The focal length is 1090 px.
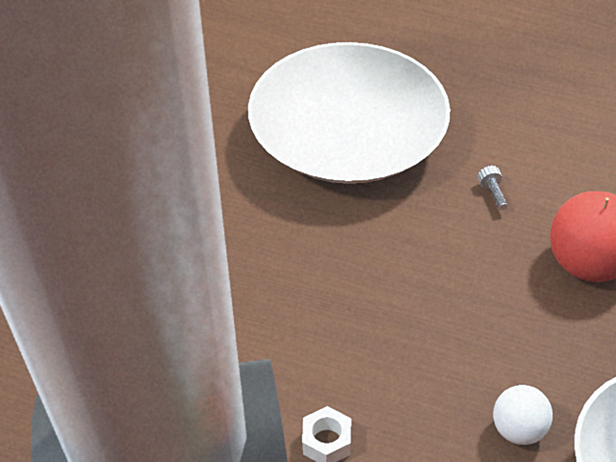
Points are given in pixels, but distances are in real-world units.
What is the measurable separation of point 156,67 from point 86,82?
0.02m

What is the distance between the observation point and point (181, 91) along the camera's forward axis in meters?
0.28

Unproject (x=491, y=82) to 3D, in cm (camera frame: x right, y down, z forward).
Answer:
(16.7, -13.6, 99.1)

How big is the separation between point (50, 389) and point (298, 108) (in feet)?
1.96

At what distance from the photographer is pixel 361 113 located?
0.96 m

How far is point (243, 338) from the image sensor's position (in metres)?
0.81

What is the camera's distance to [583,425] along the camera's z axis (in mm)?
710

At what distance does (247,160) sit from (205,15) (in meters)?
0.20

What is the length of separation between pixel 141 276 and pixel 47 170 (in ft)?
0.19

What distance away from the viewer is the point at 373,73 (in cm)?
97.2

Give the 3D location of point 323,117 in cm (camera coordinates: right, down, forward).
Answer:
(1.4, -9.9, 95.7)

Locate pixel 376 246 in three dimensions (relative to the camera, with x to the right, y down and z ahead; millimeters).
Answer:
(55, 13, 865)

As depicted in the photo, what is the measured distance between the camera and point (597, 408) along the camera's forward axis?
28.53 inches

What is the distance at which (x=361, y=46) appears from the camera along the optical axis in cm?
97.0

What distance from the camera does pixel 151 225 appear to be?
1.017ft

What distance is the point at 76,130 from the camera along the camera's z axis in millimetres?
269
